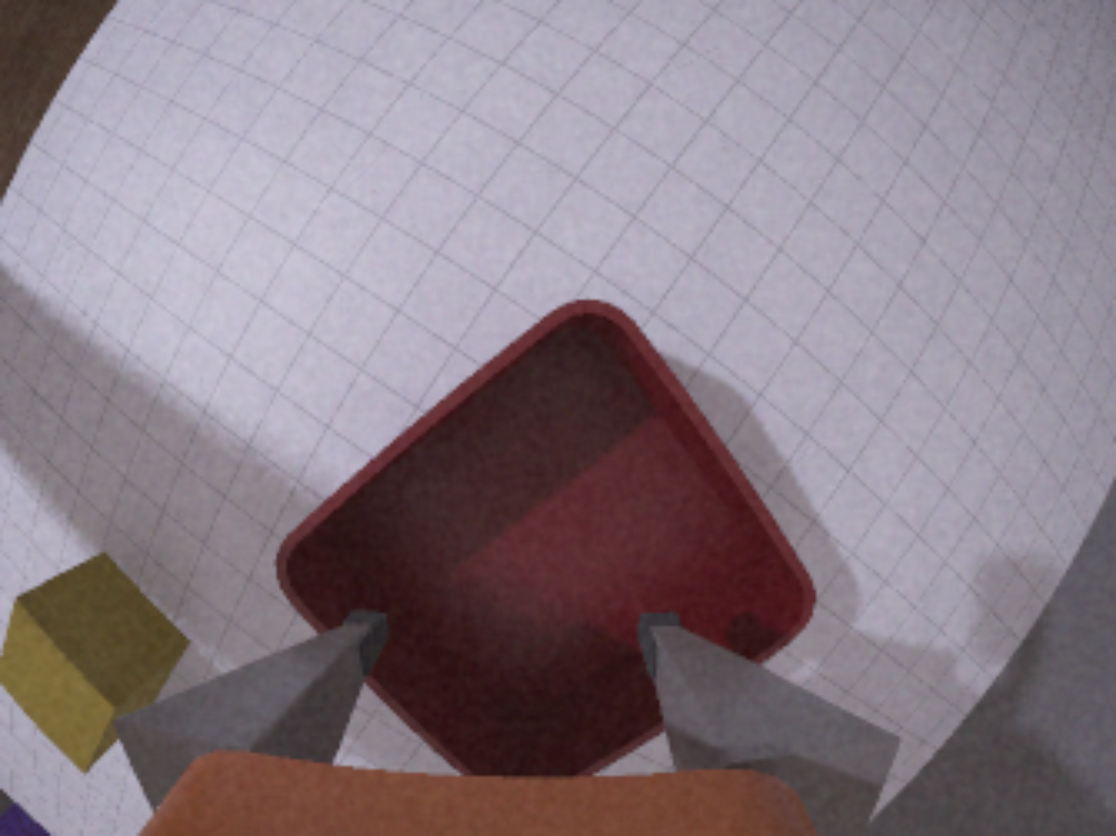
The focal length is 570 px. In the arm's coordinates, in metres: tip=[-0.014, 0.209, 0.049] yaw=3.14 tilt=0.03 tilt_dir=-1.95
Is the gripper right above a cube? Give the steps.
Cube: pixel (88, 657)
Going straight down, the gripper lands at: (521, 540)
Gap right in the image ≈ -0.174 m
Gap up in the image ≈ -0.037 m
Image right, in the arm's axes = (cos(yaw), sin(yaw)) = (cos(3.14), sin(3.14)) = (-1.000, 0.002)
Image up, in the arm's axes = (-sin(yaw), cos(yaw)) = (-0.002, -1.000)
Move = gap right × image right + gap up × image up = -0.174 × (-1.000, 0.002) + (-0.037) × (-0.002, -1.000) = (0.174, 0.037) m
New position = tip + move = (-0.014, 0.209) + (0.174, 0.037) = (0.160, 0.246) m
Distance to move = √(0.174² + 0.037²) = 0.178 m
Lined up (within 0.02 m)? 0.178 ≥ 0.02, so no
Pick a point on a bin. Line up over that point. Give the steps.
Bin: pixel (548, 551)
Going straight down, the gripper lands at: (521, 540)
Gap right in the image ≈ 0.010 m
Gap up in the image ≈ -0.004 m
Image right, in the arm's axes = (cos(yaw), sin(yaw)) = (cos(3.14), sin(3.14)) = (-1.000, 0.002)
Image up, in the arm's axes = (-sin(yaw), cos(yaw)) = (-0.002, -1.000)
Move = gap right × image right + gap up × image up = 0.010 × (-1.000, 0.002) + (-0.004) × (-0.002, -1.000) = (-0.010, 0.004) m
New position = tip + move = (-0.014, 0.209) + (-0.010, 0.004) = (-0.024, 0.213) m
Distance to move = √((-0.010)² + 0.004²) = 0.011 m
Lined up already (within 0.02 m)? 0.011 < 0.02, so yes
